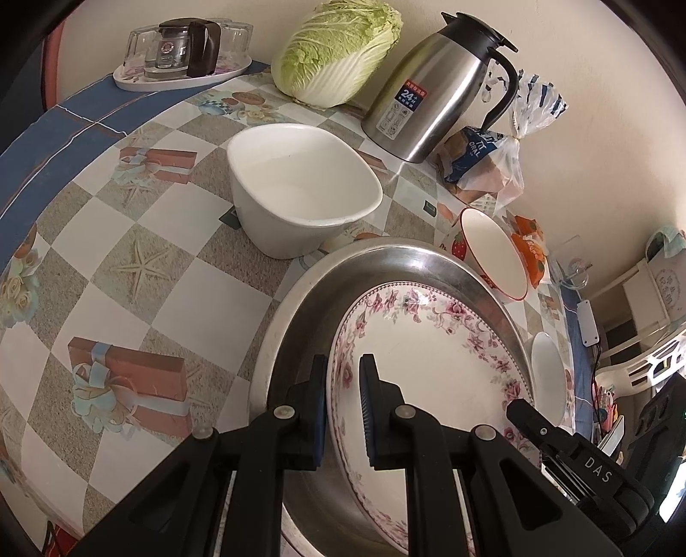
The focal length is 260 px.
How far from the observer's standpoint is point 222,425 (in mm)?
132

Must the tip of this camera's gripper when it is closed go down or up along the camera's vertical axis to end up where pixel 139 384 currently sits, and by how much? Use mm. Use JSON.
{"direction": "down", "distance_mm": 20}

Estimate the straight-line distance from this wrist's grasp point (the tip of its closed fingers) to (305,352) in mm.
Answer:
22

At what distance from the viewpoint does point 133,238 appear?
0.15 meters

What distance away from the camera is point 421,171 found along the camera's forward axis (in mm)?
372

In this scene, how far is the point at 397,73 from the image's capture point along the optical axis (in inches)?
10.74

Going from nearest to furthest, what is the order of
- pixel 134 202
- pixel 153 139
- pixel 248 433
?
pixel 248 433
pixel 134 202
pixel 153 139

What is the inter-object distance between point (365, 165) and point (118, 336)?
223 mm

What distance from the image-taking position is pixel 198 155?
0.678 feet

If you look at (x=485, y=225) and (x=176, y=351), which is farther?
(x=485, y=225)

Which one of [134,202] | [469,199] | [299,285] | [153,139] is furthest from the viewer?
[469,199]

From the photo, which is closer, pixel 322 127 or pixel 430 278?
pixel 430 278

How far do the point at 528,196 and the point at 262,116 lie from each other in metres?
0.56

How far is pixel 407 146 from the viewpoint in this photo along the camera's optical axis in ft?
1.14

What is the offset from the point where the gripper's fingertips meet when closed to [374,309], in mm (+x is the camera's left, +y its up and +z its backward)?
(-18, 27, -15)

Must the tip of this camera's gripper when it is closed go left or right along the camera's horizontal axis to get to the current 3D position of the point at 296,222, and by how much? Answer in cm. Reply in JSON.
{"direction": "left", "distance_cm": 2.5}

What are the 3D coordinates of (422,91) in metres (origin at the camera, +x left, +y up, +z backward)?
(-0.110, 0.277, -0.267)

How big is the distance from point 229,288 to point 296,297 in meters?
0.08

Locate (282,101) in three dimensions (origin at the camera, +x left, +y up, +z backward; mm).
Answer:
(90, 290, -310)

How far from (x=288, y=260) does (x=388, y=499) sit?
0.18 meters

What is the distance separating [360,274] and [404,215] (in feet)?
0.57

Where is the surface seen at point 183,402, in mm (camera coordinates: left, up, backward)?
(95, -64, -127)

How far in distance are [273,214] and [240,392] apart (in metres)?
0.11

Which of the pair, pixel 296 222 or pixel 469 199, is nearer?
pixel 296 222

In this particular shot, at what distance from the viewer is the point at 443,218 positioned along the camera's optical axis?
1.075 ft

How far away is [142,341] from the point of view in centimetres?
12.9

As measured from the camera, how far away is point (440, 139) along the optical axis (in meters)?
0.35
